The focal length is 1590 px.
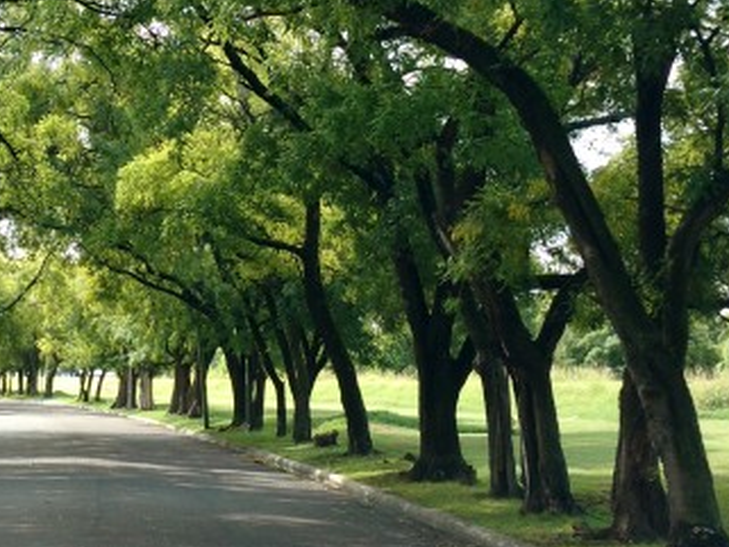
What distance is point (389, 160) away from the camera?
21046 mm

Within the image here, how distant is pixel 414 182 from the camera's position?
69.2 ft

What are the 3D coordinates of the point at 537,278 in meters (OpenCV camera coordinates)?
(1.97, 0.03, 19.39)

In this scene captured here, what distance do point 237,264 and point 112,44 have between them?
13.2m

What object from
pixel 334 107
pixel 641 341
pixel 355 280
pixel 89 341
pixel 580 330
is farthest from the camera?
pixel 89 341

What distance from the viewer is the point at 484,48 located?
14.6 m

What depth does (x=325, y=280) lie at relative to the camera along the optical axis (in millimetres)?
33686

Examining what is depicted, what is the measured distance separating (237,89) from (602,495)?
27.6 feet

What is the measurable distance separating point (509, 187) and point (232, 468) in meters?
16.1

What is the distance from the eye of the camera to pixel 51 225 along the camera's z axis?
35704 mm

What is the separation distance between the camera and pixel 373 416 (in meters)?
64.1

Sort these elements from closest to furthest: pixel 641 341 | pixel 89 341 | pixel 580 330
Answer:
pixel 641 341, pixel 580 330, pixel 89 341

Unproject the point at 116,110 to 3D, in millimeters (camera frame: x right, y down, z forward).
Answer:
(-4830, -3197, 30866)

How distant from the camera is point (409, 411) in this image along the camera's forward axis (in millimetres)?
78850

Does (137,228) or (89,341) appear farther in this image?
(89,341)

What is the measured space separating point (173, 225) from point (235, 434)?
20075 millimetres

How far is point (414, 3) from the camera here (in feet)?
46.5

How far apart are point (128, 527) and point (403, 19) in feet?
22.6

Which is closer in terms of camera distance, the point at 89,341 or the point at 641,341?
the point at 641,341

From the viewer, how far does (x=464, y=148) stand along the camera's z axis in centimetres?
1815

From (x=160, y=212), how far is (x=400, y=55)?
11710 millimetres

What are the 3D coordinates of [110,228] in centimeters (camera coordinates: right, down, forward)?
(-536, -93, 3339)

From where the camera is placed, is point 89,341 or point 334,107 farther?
point 89,341
